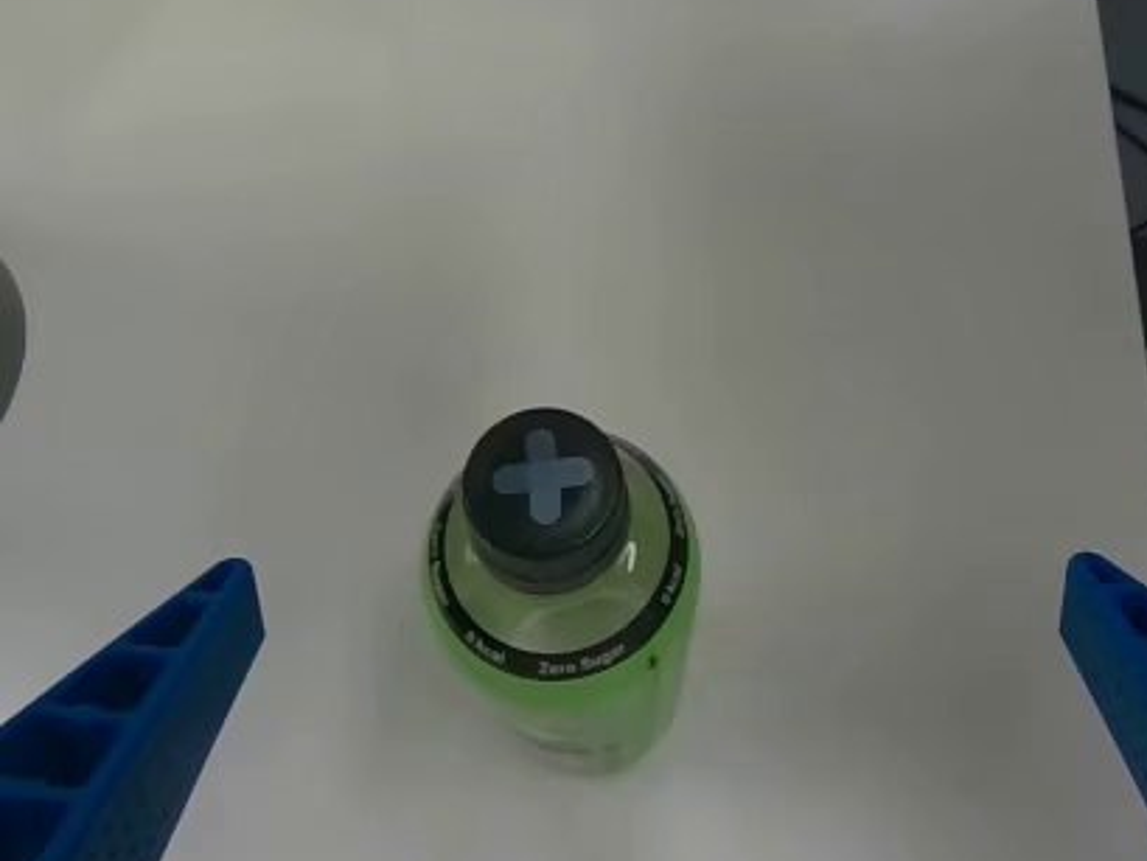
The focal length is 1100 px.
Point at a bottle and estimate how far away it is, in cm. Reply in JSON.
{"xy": [562, 593], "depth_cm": 21.1}
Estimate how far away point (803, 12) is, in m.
0.538
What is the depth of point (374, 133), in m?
0.499
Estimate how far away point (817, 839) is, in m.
0.356
